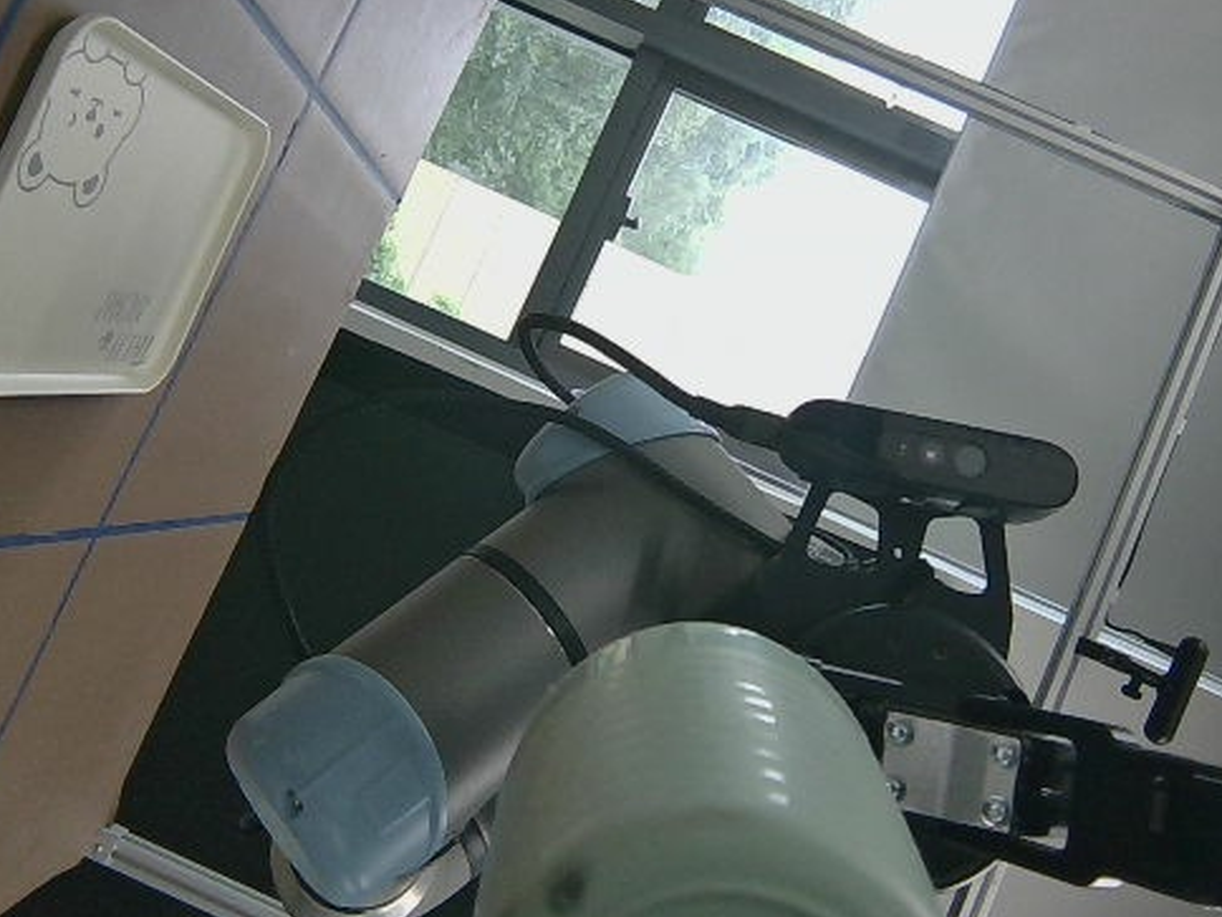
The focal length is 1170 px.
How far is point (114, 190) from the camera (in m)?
0.728
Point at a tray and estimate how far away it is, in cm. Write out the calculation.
Position in the image: (114, 193)
Opposite edges: (25, 393), (176, 62)
Size in the image = √((176 - 25)² + (393 - 62)²) = 364 px
Actual size ≈ 22.4 cm
Distance = focal length · actual size / size in the image = 1170 · 22.4 / 364 = 72.0 cm
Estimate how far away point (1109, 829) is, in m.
0.293
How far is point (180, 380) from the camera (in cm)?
96.6
